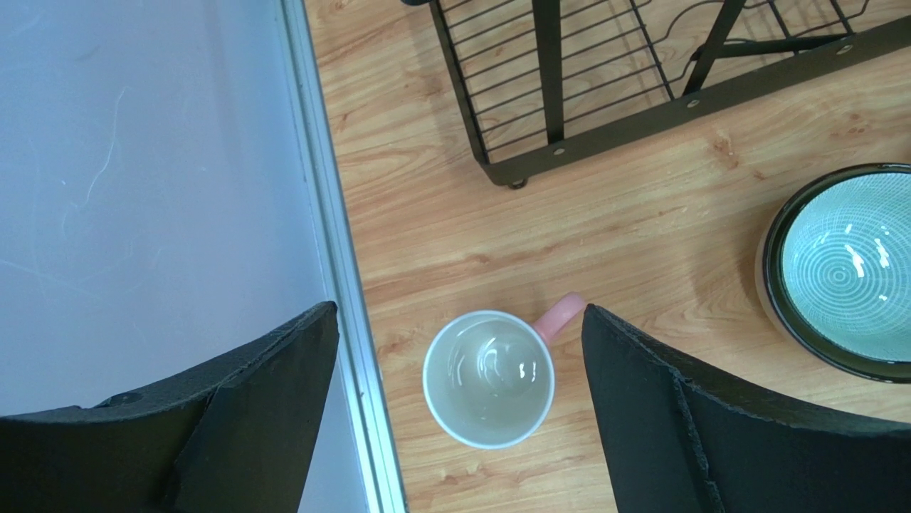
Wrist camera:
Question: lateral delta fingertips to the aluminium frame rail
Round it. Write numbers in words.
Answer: twelve centimetres left

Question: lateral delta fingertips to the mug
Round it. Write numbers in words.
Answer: two centimetres right

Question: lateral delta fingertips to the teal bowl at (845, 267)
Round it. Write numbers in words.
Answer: twenty-four centimetres right

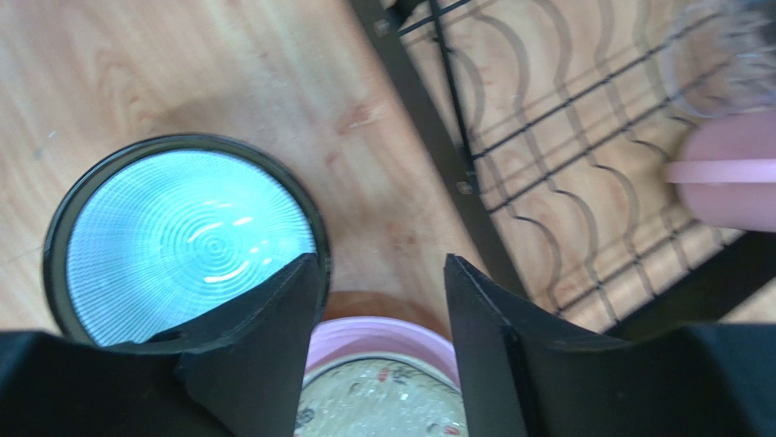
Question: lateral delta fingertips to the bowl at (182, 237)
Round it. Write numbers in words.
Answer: ten centimetres left

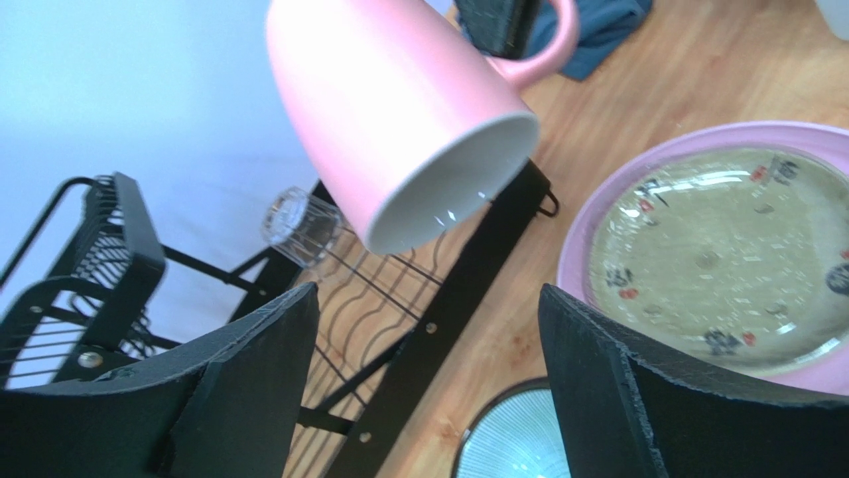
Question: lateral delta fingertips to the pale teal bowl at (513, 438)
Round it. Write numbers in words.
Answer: five centimetres right

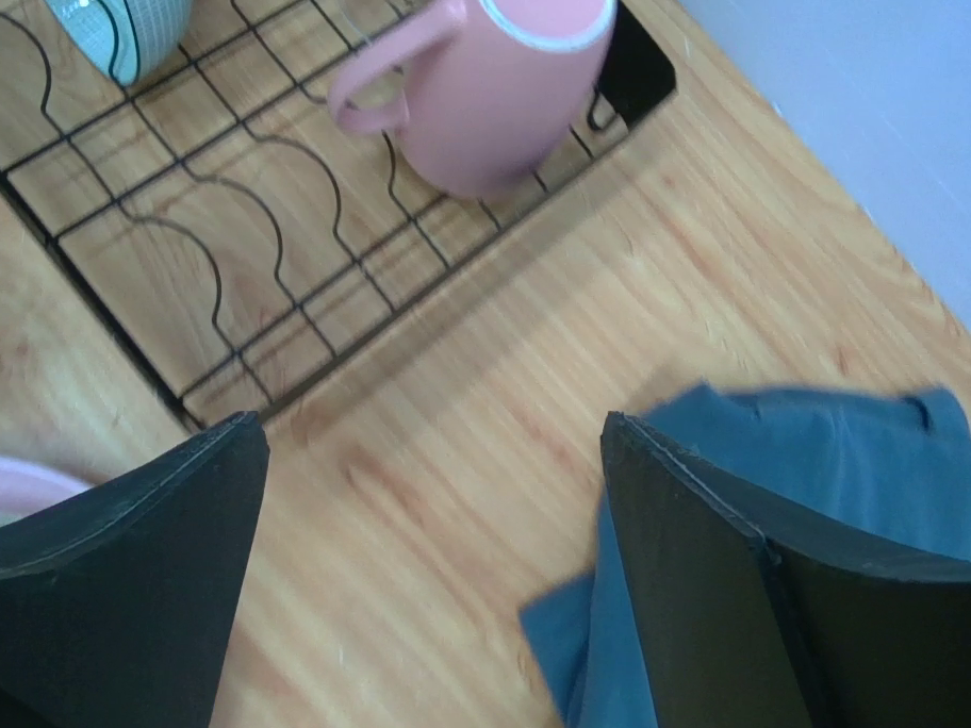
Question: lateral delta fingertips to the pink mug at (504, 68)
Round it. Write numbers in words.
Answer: three centimetres right

